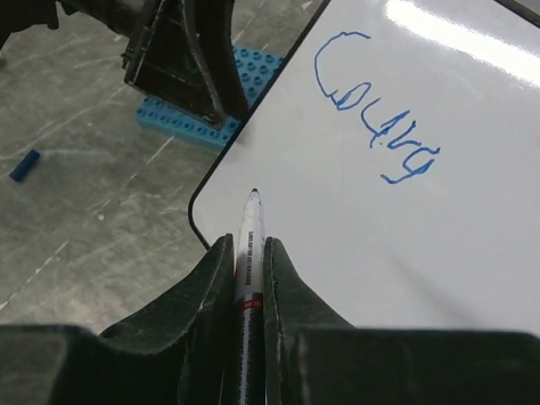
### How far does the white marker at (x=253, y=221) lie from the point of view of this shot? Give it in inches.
6.8 inches.

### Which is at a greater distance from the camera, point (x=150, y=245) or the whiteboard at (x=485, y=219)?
Point (x=150, y=245).

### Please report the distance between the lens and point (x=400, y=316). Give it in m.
0.307 metres.

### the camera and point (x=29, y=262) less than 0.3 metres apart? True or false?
False.

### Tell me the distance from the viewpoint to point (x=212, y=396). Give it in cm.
8.0 centimetres.

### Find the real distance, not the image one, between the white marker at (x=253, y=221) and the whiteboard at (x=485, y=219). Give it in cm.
17.1 centimetres.

